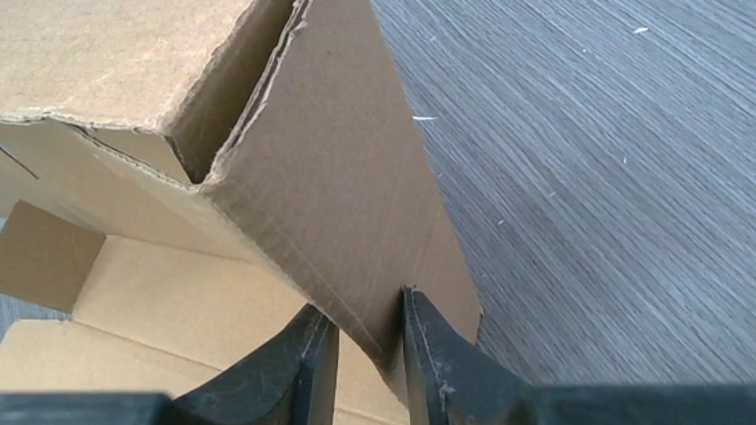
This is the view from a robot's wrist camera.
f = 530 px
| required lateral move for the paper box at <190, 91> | left |
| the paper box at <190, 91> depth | 3.0 inches |
